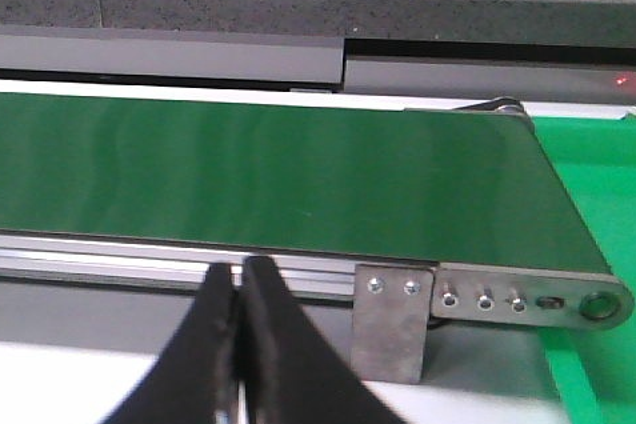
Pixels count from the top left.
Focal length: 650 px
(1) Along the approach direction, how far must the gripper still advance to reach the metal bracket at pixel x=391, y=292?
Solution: roughly 15 centimeters
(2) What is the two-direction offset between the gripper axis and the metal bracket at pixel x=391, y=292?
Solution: right: 7 centimeters and down: 10 centimeters
